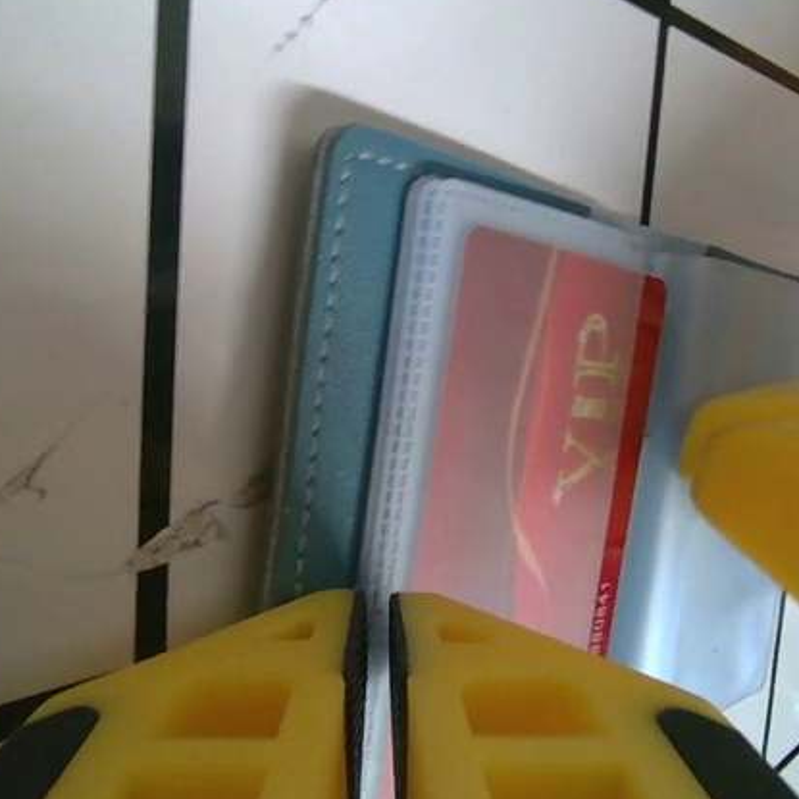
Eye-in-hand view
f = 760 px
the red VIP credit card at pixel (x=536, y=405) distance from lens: 109 millimetres.
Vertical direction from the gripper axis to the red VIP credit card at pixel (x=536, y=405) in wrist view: Up.
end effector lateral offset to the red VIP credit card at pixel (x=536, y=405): Right 22 millimetres.
